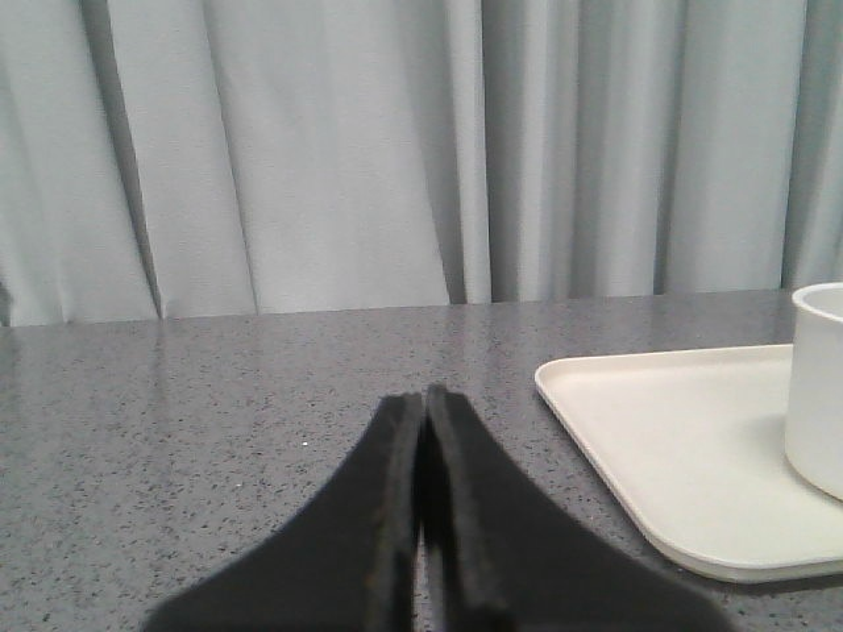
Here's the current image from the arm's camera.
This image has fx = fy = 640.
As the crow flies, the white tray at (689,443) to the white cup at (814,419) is 7.1 centimeters.
